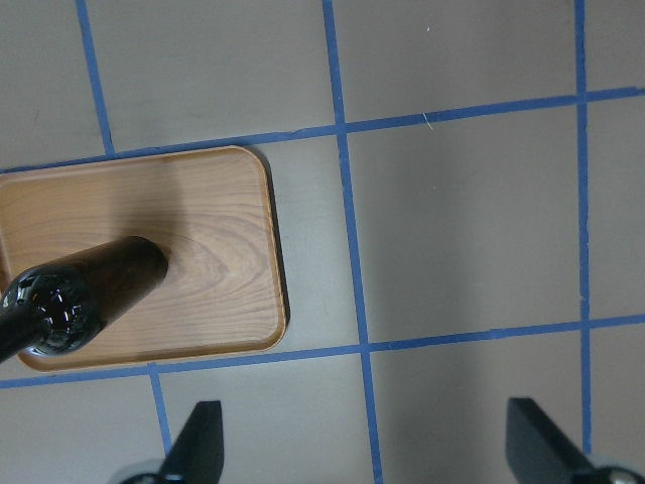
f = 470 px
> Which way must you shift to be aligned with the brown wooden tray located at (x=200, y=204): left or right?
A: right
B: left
B: left
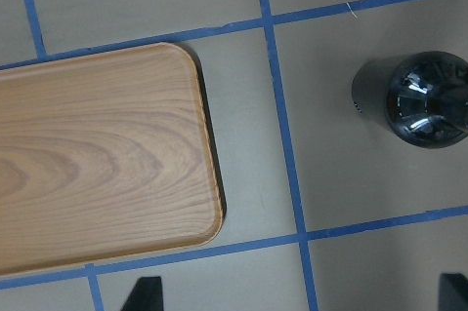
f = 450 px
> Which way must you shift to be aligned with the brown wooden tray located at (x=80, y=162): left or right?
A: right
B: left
B: left
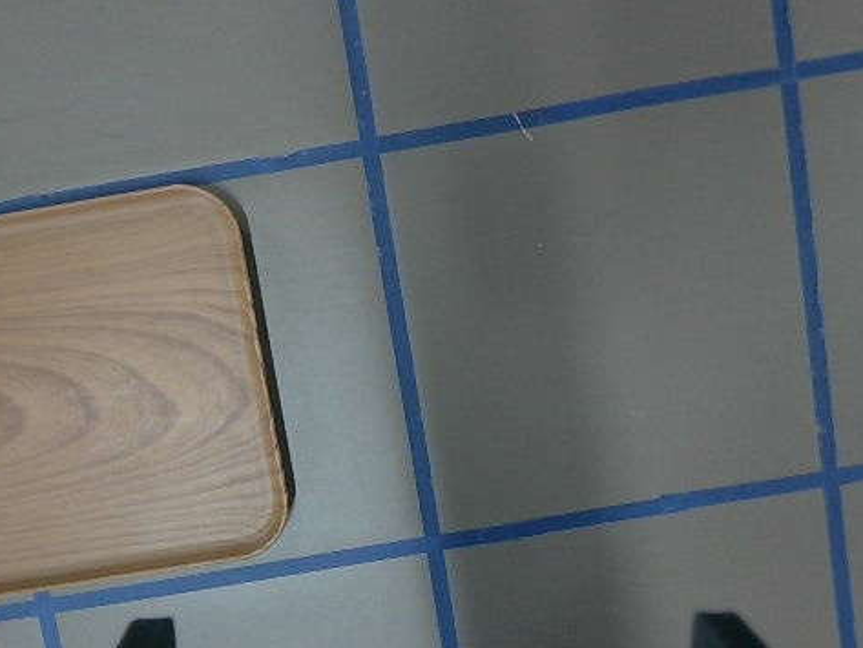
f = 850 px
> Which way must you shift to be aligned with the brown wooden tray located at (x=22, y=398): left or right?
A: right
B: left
B: left
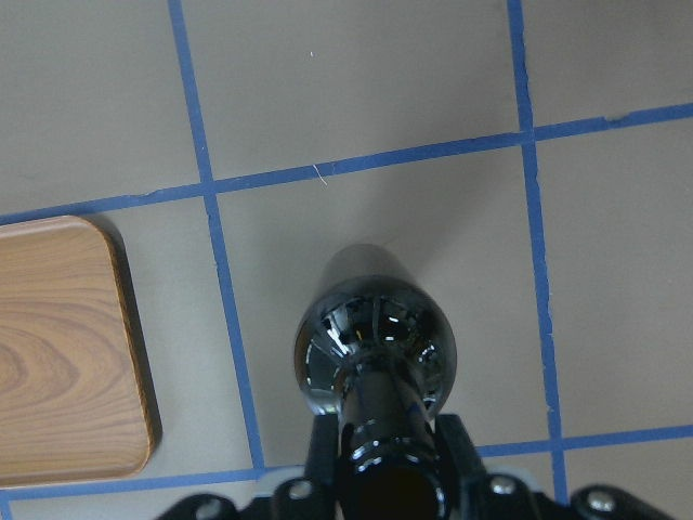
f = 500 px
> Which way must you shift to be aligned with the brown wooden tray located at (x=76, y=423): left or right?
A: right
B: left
B: left
